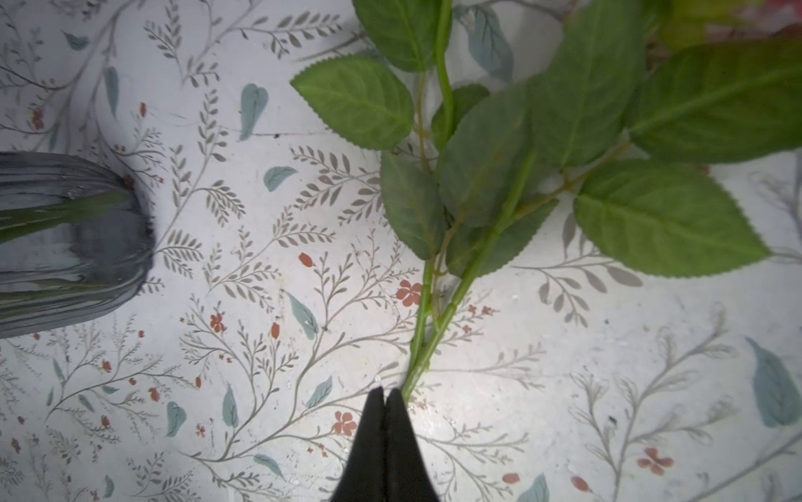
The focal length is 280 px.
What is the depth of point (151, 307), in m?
0.211
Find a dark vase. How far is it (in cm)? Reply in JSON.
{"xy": [76, 236], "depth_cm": 16.2}
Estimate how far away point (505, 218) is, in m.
0.119
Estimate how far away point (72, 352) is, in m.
0.251
